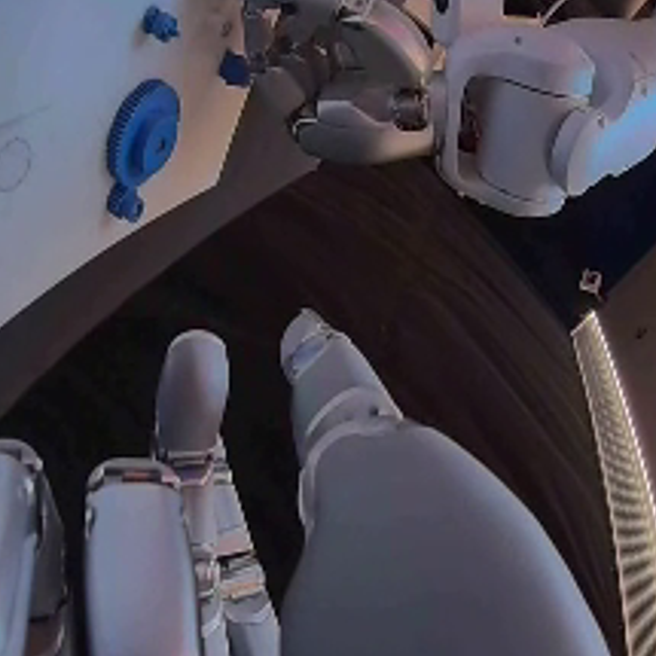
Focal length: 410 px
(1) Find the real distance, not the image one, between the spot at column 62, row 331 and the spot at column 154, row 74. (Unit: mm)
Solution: 181 mm
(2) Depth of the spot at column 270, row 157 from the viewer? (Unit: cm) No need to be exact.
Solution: 56 cm
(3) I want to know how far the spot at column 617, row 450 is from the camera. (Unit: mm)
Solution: 1664 mm
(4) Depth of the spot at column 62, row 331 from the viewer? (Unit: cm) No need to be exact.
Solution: 31 cm
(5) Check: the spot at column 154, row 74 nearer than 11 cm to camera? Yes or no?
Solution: no
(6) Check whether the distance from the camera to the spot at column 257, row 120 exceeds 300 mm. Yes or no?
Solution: yes
